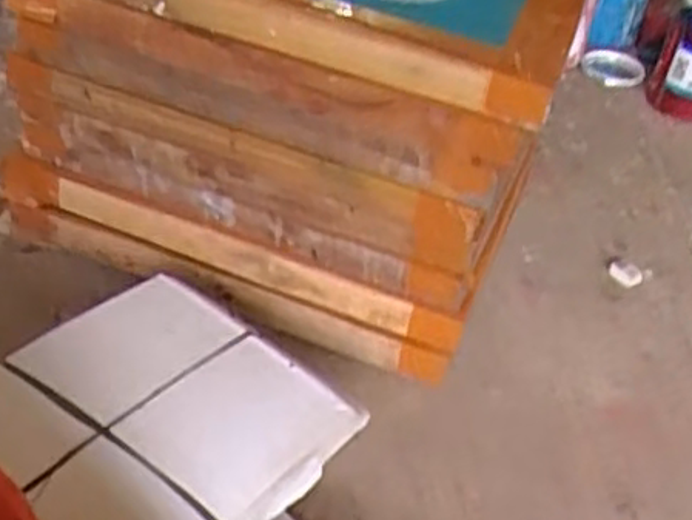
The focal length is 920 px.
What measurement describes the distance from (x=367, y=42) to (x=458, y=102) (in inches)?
3.31

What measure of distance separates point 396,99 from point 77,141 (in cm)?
32.6

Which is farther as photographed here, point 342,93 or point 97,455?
point 342,93

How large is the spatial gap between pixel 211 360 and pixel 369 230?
0.20 metres

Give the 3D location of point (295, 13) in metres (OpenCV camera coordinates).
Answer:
(-0.039, -0.189, 0.697)

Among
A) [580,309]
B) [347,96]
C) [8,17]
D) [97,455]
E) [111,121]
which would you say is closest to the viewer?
[97,455]

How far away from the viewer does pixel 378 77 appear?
2.295ft

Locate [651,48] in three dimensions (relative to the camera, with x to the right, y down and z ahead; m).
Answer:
(0.447, -0.309, 1.337)

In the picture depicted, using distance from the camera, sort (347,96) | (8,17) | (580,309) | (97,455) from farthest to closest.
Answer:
(8,17) > (580,309) > (347,96) > (97,455)

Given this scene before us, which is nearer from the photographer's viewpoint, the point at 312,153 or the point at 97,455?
the point at 97,455

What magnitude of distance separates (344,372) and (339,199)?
16.8 cm

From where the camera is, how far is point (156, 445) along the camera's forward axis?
63.1 cm

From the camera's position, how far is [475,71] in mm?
690

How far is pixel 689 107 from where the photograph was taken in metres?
1.24

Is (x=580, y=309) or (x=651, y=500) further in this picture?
(x=580, y=309)

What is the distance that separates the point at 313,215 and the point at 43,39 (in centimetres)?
28.6

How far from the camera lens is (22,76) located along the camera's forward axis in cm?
84.9

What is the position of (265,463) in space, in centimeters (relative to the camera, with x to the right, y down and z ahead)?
(-5.3, 13.5, 61.7)

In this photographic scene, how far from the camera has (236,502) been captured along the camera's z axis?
0.60m

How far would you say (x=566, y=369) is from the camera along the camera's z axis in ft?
2.92

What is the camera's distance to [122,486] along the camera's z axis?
1.884ft

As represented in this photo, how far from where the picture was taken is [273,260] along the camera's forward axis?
2.758ft

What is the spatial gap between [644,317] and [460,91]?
1.248 feet
